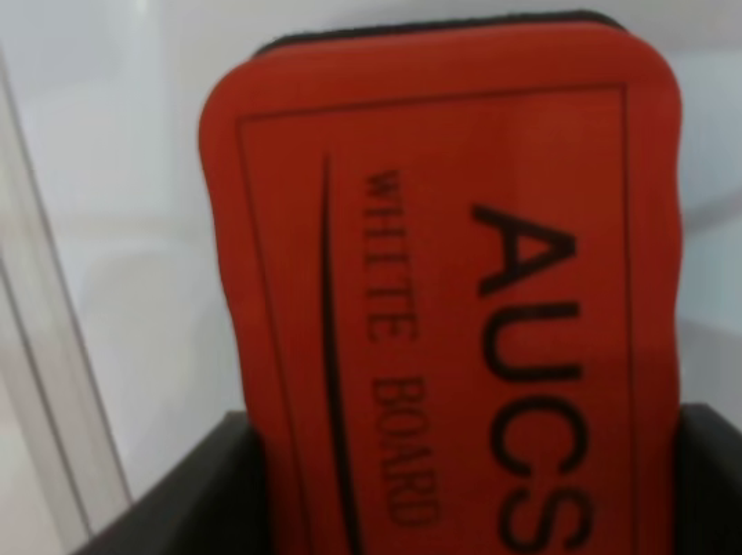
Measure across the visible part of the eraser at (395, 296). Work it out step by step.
Physical span ~ 5.4 cm
Opposite edges: (228, 298), (675, 294)
Span in pixels = sqrt((675 - 228)**2 + (298 - 294)**2) = 447 px
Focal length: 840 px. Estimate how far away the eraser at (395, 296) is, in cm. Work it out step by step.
Depth = focal length * physical span / span in pixels = 840 * 5.4 / 447 = 10.1 cm
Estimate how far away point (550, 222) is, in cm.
10.1
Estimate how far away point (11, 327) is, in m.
0.176
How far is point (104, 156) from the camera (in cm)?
16.1
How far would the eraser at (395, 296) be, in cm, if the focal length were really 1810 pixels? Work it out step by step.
Depth = focal length * physical span / span in pixels = 1810 * 5.4 / 447 = 21.9 cm
